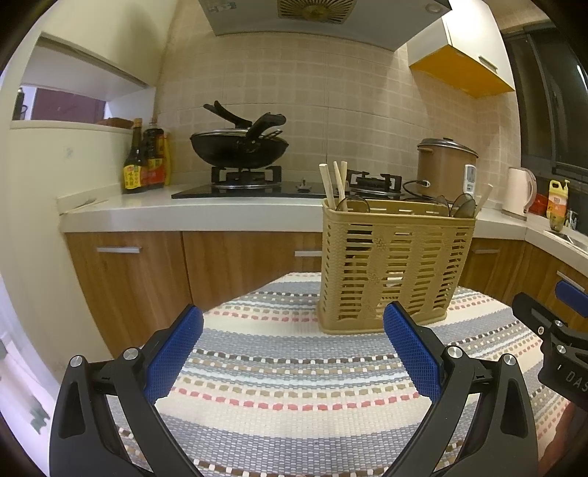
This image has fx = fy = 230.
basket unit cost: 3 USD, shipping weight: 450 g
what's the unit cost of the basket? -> 3 USD
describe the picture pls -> A wide-angle view of a kitchen where a tan plastic basket of utensils sits on a striped woven cloth, with a gas stove, counters and wood cabinets behind it and black and blue gripper fingers in front.
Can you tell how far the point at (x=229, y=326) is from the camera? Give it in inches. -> about 9.9 inches
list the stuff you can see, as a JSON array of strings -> ["tan plastic basket", "utensils", "striped woven cloth", "gas stove", "black pan with lid", "brown pot-like appliance", "white kettle", "dark bottles", "yellow bottle", "range hood", "wood cabinets", "white countertop", "tiled wall", "gripper fingers"]
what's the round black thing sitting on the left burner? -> It's a black wok-style pan with a lid on it.
